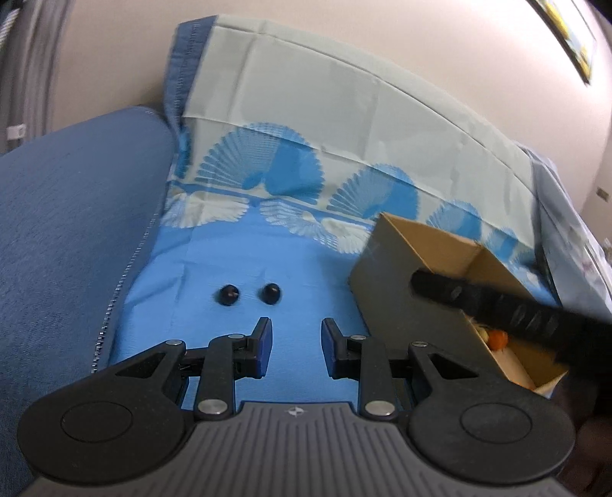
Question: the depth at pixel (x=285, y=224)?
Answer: 22.2 inches

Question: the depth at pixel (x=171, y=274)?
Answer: 14.0 inches

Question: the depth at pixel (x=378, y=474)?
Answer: 1.6 inches

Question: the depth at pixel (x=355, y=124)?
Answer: 23.1 inches

